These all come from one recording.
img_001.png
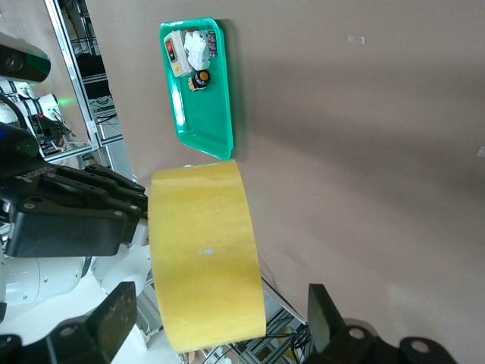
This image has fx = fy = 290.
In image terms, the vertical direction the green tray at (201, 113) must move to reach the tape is down.
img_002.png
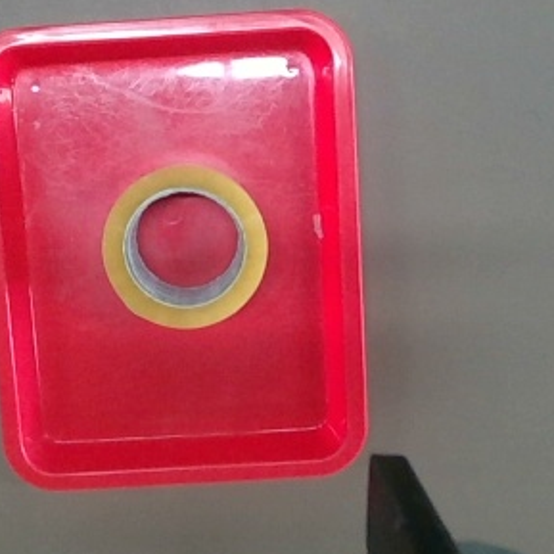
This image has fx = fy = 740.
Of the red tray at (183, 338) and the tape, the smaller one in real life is the tape.
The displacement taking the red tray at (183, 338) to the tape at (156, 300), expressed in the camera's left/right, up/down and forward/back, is 17 millimetres left, 35 millimetres up and 50 millimetres back.
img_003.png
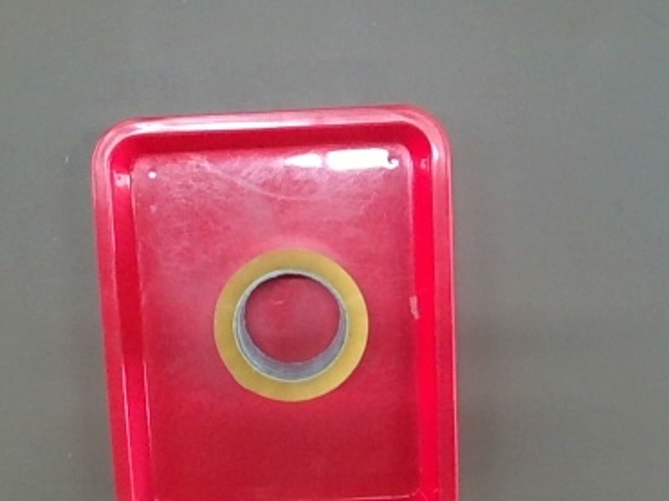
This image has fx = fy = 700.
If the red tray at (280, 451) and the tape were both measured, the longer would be the red tray.
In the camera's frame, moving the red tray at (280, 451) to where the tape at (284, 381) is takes 4 millimetres right, 65 millimetres up and 53 millimetres back.
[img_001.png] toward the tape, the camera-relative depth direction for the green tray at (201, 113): closer
